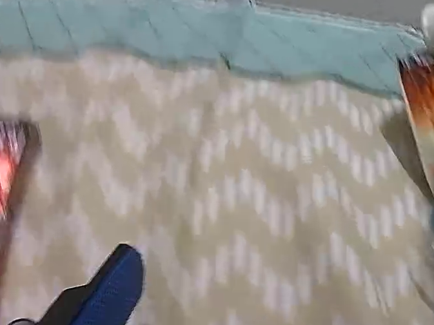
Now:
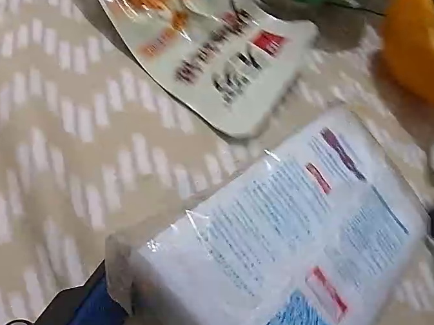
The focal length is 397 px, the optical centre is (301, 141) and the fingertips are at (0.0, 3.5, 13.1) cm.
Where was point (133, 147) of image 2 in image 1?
[409, 259]
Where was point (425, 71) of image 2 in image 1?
out of view
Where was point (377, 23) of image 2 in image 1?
out of view
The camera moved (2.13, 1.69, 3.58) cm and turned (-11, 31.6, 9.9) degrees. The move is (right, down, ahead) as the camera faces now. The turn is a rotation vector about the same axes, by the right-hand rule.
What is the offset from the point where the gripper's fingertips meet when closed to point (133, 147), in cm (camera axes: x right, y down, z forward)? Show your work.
Same point in image 1: (409, 259)
Lens distortion: too large to triangulate
Estimated depth ≈ 14.3 cm
Right of the camera ≈ -6.5 cm
Down from the camera ≈ 0.2 cm
From the fingertips = (right, down, depth) - fingertips = (-6.5, 0.2, 14.3) - (0.0, 3.5, 13.1) = (-6.5, -3.3, 1.2) cm
Between the fingers? no
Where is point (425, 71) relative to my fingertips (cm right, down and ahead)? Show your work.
Same point in image 1: out of view, so can't triangulate
Estimated depth ≈ 21.2 cm
Right of the camera ≈ 6.9 cm
Down from the camera ≈ -3.9 cm
From the fingertips = (right, down, depth) - fingertips = (6.9, -3.9, 21.2) - (0.0, 3.5, 13.1) = (6.9, -7.4, 8.1) cm
Between the fingers? no
